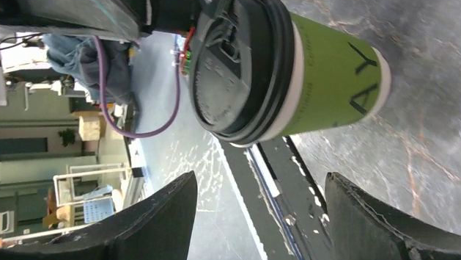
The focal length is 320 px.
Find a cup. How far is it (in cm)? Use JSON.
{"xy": [289, 77], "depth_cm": 15.9}
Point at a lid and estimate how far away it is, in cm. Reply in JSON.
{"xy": [231, 42], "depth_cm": 17.8}
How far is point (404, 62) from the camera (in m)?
0.22
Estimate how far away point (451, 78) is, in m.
0.20
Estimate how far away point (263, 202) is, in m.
0.37
